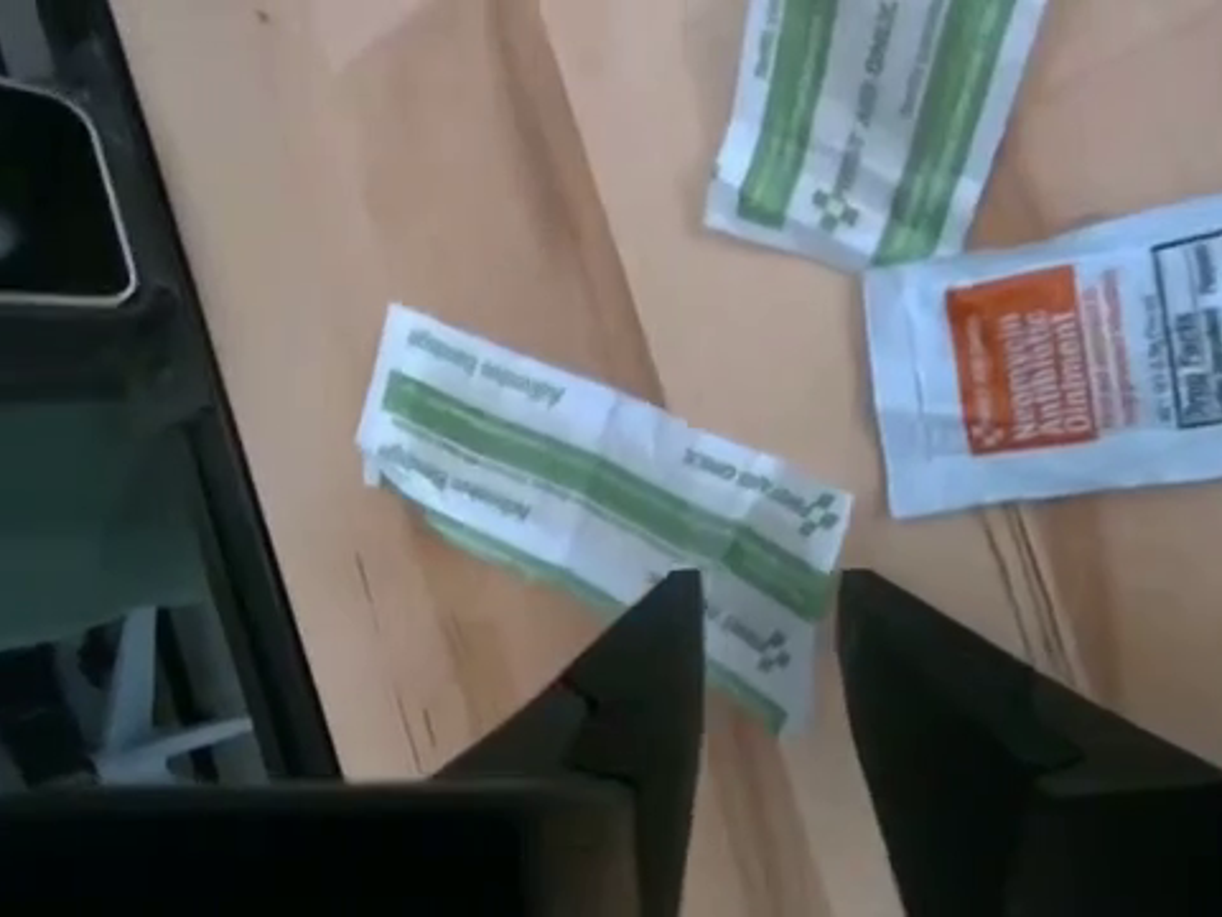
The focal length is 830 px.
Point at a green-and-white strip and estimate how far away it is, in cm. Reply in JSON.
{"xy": [561, 472], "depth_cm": 12.8}
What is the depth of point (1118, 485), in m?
0.095
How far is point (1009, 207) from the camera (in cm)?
9.8
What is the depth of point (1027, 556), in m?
0.101
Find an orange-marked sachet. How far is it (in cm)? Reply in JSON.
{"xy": [1146, 322], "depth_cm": 9.2}
